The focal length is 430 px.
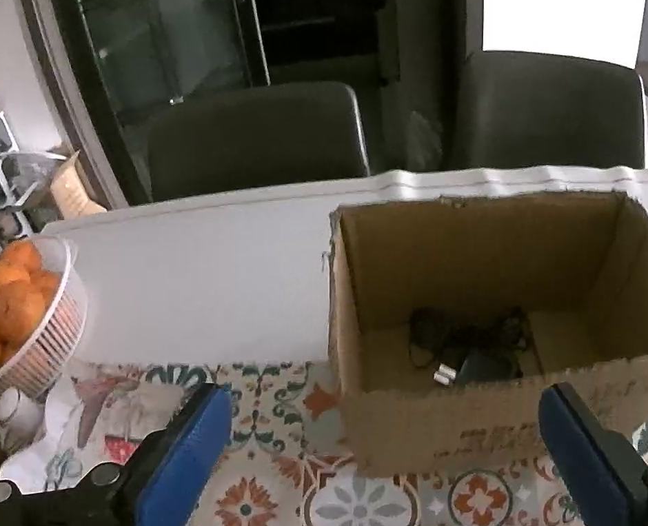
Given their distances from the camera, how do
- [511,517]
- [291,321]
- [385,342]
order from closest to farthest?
1. [511,517]
2. [385,342]
3. [291,321]

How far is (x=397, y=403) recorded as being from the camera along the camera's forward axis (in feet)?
0.64

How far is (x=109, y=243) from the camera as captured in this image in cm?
59.5

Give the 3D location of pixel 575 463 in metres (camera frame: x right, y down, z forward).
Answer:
(0.057, 0.047, 0.078)

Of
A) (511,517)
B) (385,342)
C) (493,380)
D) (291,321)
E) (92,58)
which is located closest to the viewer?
(511,517)

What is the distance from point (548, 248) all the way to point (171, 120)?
1.945ft

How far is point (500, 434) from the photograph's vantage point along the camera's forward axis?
228 millimetres

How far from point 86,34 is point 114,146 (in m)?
0.51

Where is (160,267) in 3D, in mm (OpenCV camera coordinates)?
(-216, 4, 531)

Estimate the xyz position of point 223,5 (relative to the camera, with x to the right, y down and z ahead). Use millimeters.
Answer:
(-371, -864, 1223)

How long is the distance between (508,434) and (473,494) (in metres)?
0.08

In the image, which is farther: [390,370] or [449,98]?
[449,98]

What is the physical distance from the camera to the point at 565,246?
0.30 meters

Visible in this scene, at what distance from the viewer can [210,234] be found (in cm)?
56.3

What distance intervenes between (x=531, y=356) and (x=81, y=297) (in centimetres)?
52.5

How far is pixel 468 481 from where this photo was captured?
284 millimetres

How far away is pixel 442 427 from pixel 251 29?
1407 millimetres

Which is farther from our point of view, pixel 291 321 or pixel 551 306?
pixel 291 321

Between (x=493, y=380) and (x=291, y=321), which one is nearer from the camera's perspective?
(x=493, y=380)

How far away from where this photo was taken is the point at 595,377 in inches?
6.98

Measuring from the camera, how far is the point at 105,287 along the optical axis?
524 millimetres

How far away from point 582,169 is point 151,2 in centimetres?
144.7

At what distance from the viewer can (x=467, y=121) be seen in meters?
0.71
